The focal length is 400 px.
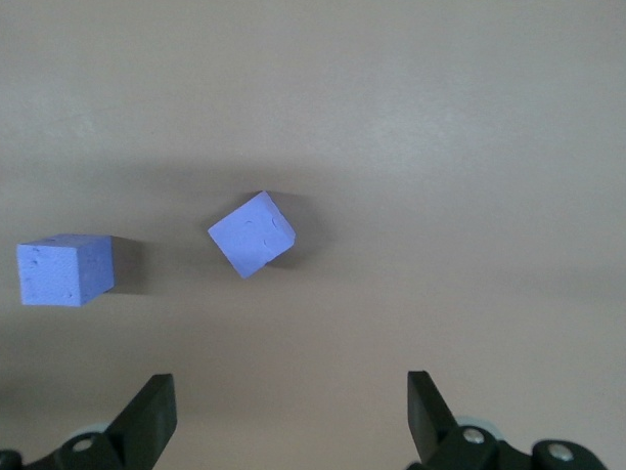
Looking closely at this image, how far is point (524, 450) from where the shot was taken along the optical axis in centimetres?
47.2

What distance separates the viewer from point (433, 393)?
0.128 m

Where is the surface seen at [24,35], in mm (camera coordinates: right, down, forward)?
(-292, -202, 400)

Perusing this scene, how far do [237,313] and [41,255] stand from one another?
0.202m

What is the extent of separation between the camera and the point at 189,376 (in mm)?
468

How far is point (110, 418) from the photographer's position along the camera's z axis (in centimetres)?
48.3

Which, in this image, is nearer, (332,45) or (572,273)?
(332,45)

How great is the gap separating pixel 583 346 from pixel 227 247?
0.411m

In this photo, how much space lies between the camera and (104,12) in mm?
394

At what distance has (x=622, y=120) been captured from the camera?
39.6 centimetres

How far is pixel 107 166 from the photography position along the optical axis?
42.3 centimetres

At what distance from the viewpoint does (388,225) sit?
0.425m

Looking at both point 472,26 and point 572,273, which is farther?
point 572,273

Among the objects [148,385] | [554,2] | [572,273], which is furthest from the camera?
[572,273]

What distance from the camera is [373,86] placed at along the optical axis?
1.308 feet

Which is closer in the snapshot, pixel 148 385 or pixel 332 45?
pixel 148 385

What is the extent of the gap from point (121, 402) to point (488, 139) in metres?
0.517

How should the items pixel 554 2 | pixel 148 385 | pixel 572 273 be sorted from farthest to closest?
pixel 572 273 → pixel 554 2 → pixel 148 385

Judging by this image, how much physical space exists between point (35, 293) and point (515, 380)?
0.524 m

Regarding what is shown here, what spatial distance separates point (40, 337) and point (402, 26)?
52.9 cm

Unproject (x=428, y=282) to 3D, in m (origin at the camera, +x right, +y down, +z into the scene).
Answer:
(0.127, 0.052, 0.436)

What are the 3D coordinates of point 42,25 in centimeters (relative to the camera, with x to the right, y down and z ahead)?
(-27.2, -21.1, 39.8)
